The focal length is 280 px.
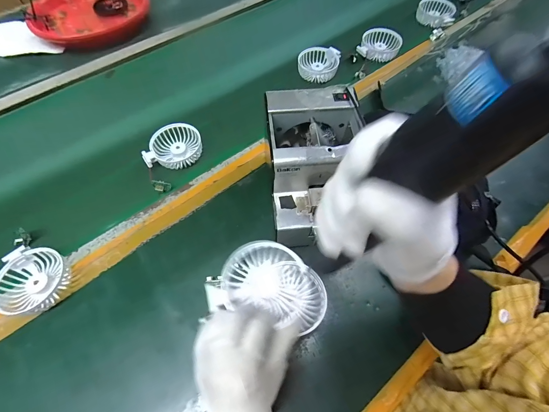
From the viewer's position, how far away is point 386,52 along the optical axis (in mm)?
604

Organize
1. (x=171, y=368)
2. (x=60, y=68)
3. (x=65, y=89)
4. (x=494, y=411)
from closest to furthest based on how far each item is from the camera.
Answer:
(x=494, y=411) < (x=171, y=368) < (x=65, y=89) < (x=60, y=68)

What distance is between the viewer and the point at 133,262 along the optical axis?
0.417 metres

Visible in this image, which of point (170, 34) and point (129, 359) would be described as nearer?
point (129, 359)

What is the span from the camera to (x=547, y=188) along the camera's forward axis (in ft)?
1.510

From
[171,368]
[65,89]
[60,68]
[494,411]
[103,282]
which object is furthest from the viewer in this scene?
[60,68]

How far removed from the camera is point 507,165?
1.589ft

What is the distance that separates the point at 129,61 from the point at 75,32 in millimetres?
204

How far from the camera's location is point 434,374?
0.373 metres

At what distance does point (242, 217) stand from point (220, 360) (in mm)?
235

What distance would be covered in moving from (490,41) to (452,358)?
757 mm

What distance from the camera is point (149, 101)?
0.642 m

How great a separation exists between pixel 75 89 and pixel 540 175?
0.892 m

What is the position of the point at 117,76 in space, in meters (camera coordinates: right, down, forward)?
(-0.340, -0.281, 0.598)

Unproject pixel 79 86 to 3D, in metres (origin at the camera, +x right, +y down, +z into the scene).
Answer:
(-0.406, -0.248, 0.575)

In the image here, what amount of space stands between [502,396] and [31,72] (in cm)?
97.2

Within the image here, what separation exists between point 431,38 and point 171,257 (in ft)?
2.322

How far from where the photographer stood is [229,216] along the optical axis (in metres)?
0.449

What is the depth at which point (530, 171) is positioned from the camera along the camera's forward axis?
0.472 metres

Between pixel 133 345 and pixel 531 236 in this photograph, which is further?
pixel 531 236

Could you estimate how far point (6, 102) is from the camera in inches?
23.00

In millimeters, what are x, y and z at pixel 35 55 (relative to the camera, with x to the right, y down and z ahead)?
(-567, -358, 656)

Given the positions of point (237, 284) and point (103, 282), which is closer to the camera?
point (237, 284)
